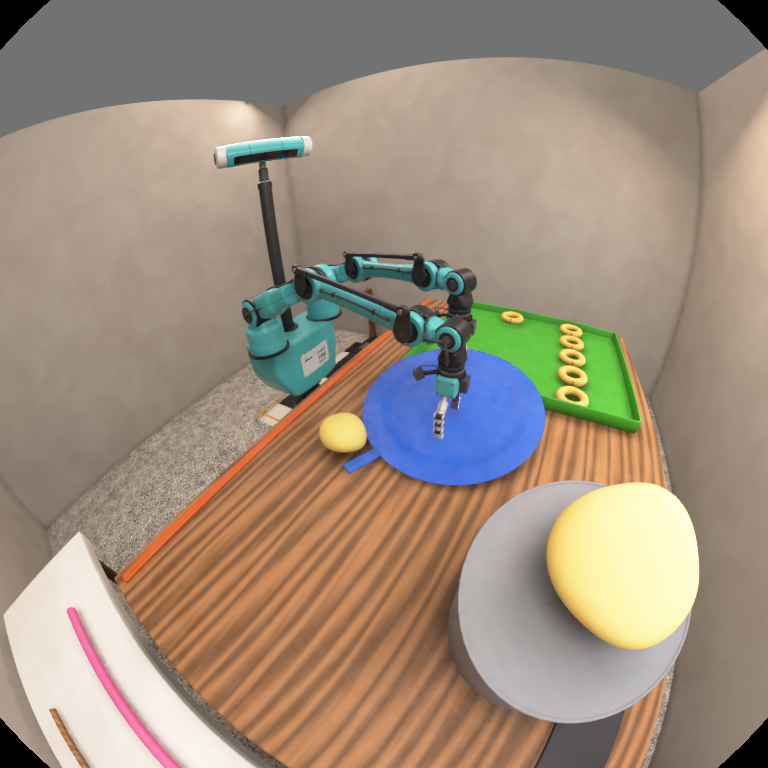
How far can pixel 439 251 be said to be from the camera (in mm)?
2315

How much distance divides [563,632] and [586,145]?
247.6cm

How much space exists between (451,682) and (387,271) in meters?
1.014

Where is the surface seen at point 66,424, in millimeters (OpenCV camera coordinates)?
(-2191, 279, 1285)

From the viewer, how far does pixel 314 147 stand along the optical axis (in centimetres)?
222.9

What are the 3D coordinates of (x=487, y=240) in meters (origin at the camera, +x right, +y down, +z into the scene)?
(0.790, -1.095, 2.076)

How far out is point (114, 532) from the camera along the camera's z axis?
1220 mm

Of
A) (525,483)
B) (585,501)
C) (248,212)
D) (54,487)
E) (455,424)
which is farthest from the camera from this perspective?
(248,212)

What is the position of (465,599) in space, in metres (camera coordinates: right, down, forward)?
(0.101, 0.267, 0.306)

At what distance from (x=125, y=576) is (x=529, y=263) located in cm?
269.4

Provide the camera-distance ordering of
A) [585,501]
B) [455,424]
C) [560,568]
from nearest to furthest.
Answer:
[560,568]
[585,501]
[455,424]

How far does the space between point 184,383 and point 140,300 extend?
0.801 meters

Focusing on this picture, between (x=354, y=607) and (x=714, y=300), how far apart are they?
2.313m

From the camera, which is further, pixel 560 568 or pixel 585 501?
pixel 585 501

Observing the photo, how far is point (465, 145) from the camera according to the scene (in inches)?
67.80

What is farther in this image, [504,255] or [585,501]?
[504,255]

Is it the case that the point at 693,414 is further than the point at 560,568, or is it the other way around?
the point at 693,414

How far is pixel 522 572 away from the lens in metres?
0.323

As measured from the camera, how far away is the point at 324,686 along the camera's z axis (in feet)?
1.077

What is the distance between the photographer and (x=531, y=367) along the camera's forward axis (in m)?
1.074

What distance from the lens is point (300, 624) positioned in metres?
0.428

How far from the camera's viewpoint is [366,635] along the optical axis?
16.28 inches

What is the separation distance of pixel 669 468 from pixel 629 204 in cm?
179.9
